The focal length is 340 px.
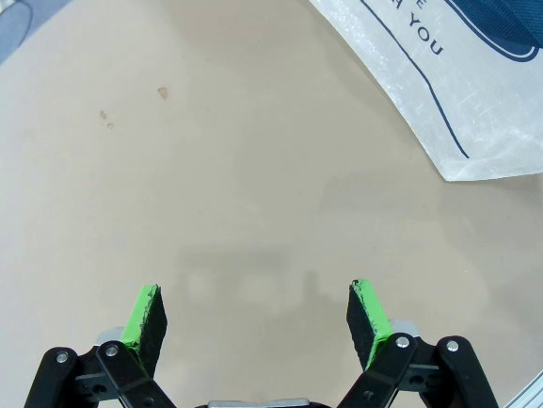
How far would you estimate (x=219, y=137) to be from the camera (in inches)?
10.23

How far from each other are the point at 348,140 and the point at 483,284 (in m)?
0.160

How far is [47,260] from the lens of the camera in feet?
0.858

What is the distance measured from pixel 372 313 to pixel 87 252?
0.791ft

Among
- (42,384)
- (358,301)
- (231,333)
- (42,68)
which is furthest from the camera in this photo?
(42,68)

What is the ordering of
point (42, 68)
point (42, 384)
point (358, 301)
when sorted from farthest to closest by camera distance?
1. point (42, 68)
2. point (358, 301)
3. point (42, 384)

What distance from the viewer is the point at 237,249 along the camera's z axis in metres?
0.251

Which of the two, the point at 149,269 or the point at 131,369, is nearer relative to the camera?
the point at 131,369

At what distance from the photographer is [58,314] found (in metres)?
0.256

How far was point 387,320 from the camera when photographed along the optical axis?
4.34 inches

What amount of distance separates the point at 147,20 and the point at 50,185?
7.05 inches

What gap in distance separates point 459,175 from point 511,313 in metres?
0.129

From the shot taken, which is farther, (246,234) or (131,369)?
(246,234)

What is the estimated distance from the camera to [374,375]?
3.29 inches

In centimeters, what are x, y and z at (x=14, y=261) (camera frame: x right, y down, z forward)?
(-25.2, 5.6, 26.5)

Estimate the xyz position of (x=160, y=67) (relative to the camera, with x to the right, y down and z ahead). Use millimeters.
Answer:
(-96, -119, 270)

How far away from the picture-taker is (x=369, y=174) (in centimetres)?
24.9

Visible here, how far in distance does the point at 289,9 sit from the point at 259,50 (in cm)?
5.0

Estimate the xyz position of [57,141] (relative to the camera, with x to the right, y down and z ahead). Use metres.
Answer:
(-0.198, -0.059, 0.271)

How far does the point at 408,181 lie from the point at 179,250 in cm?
18.3

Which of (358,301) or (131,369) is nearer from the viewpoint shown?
(131,369)

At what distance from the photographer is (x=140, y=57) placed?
0.272 metres

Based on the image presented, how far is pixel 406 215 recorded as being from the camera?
244 mm
